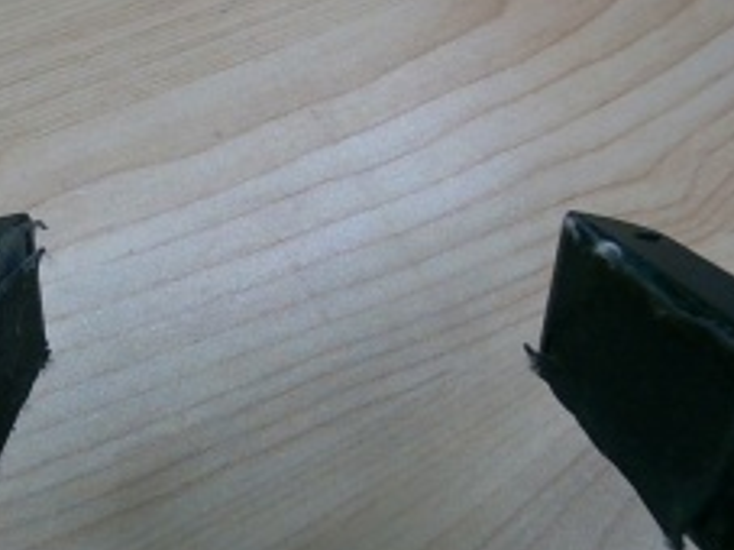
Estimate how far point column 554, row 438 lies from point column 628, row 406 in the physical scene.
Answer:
About 38 millimetres.
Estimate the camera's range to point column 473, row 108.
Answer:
It's roughly 165 millimetres from the lens.
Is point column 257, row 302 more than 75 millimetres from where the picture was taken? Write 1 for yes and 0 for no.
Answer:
1
